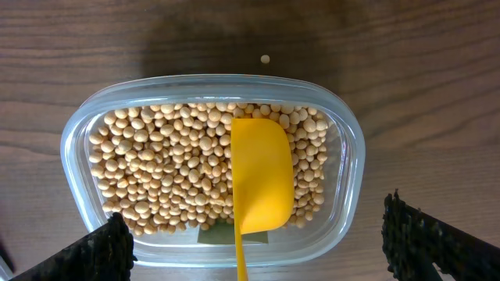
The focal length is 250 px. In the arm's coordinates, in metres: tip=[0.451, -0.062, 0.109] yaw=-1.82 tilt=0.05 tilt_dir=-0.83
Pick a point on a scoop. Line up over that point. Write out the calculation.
Scoop: at (261, 155)
Going straight down, the gripper lands at: (245, 183)
Offset right in the picture ≈ 0.008 m
Offset up in the picture ≈ 0.011 m
Picture right, in the arm's axes = (cos(yaw), sin(yaw)) = (cos(-1.82), sin(-1.82)) = (-0.247, -0.969)
Picture up, in the arm's axes = (-sin(yaw), cos(yaw)) = (0.969, -0.247)
Move = offset right × picture right + offset up × picture up = 0.008 × (-0.247, -0.969) + 0.011 × (0.969, -0.247) = (0.009, -0.010) m
Goal = tip + move = (0.451, -0.062) + (0.009, -0.010) = (0.460, -0.072) m
Length of the move = √(0.009² + (-0.010)²) = 0.013 m
Lined up to begin with (within 0.02 m)? 0.013 < 0.02, so yes
